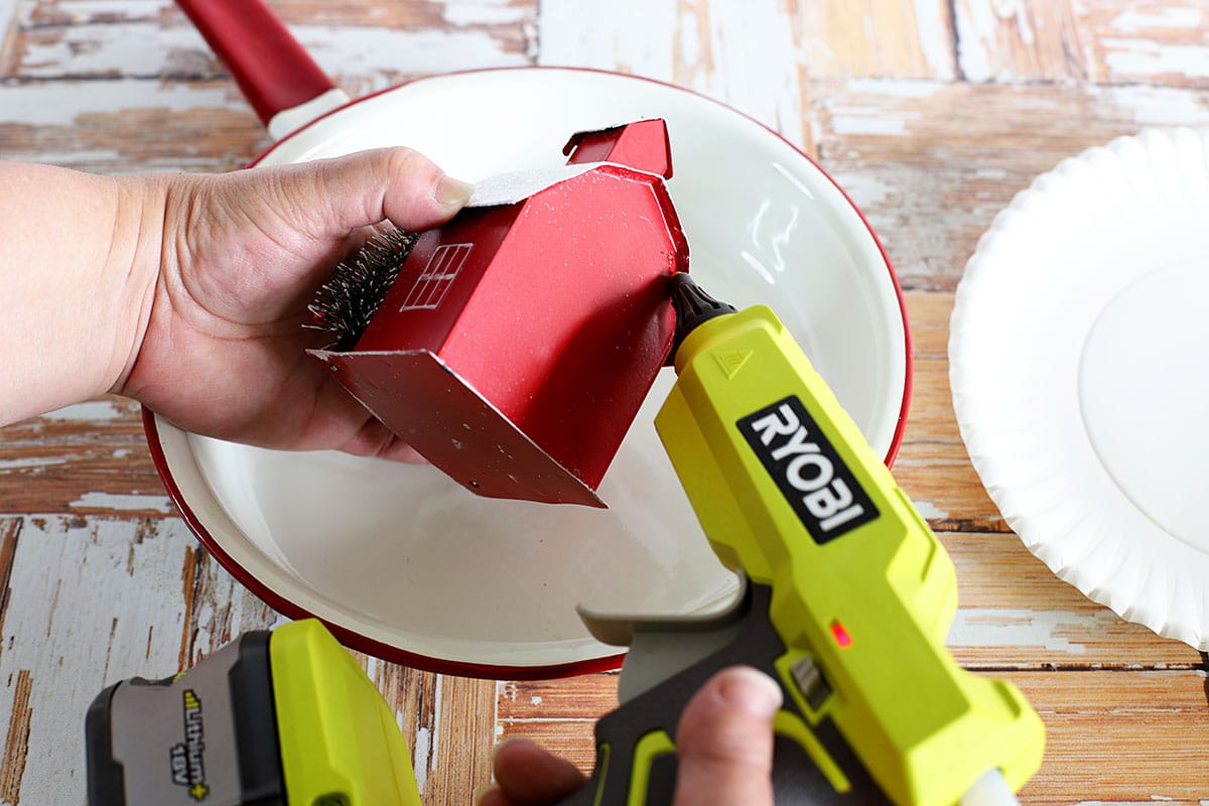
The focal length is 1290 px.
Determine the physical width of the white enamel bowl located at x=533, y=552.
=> 270 millimeters
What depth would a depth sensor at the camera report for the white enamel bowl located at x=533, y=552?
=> 503 millimeters
